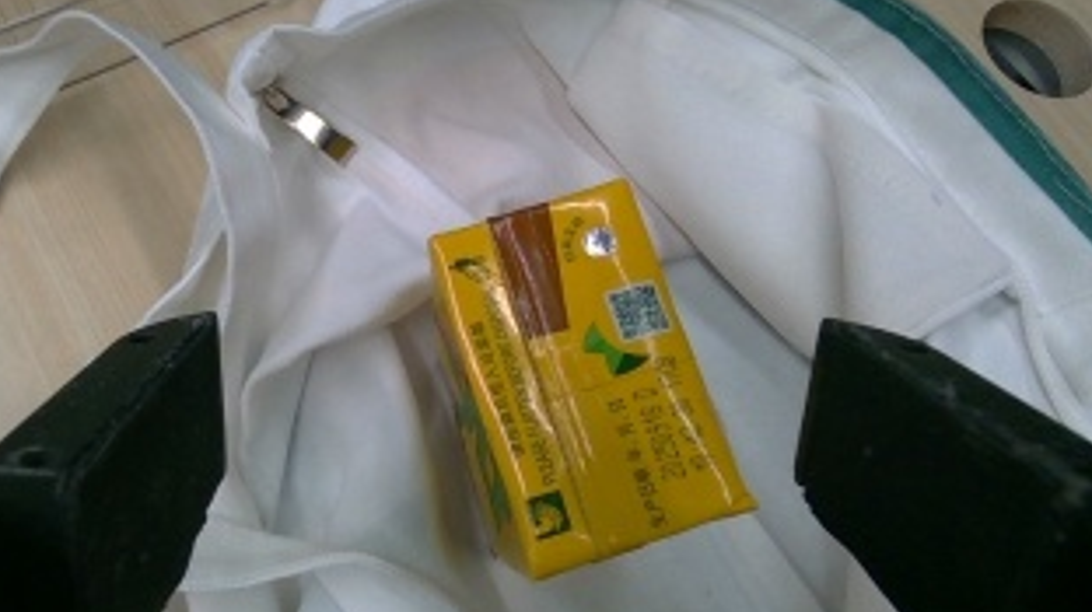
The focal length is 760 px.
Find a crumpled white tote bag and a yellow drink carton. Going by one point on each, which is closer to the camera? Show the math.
Crumpled white tote bag: at (817, 141), depth ≈ 23.0 cm
Yellow drink carton: at (582, 379), depth ≈ 13.1 cm
Depths: 13.1 < 23.0
Answer: yellow drink carton
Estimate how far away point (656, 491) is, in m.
0.126
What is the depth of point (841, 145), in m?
0.222
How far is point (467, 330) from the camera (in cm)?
13.5
